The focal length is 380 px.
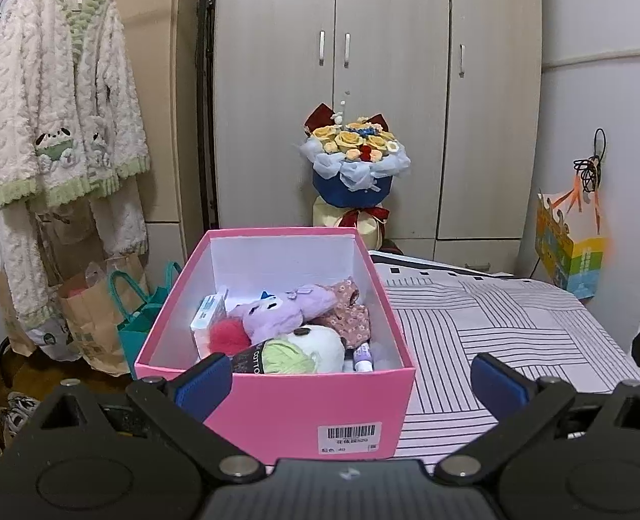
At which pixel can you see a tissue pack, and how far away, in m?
(206, 313), 0.421 m

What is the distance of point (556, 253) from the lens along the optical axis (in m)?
0.85

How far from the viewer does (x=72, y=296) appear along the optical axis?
3.105ft

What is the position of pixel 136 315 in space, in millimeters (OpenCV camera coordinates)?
(-571, 169, 1063)

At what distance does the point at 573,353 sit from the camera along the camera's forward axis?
418 millimetres

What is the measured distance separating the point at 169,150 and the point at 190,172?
0.13 metres

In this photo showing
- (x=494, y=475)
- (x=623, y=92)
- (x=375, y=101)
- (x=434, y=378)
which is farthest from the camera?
(x=375, y=101)

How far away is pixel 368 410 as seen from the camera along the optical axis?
0.858 feet

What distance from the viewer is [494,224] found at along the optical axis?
120.8 cm

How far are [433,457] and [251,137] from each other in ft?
3.23

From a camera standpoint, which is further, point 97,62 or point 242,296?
point 97,62

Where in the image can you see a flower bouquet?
(355,168)

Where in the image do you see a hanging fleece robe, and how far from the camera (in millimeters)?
(64, 128), 759 millimeters

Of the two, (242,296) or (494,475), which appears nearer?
(494,475)

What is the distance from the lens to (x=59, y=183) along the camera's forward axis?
30.72 inches

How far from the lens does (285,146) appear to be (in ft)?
3.54

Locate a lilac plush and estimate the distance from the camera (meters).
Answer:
(282, 310), 0.366 meters

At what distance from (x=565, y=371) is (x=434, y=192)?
2.785ft

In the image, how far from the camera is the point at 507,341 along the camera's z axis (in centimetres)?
44.4

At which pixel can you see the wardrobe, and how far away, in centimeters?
[378, 82], 101.3 centimeters

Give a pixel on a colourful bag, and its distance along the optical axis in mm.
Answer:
(568, 255), 778 mm

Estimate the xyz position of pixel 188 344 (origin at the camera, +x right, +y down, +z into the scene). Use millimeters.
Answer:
(-141, 89, 381)

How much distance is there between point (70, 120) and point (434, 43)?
1.05 meters
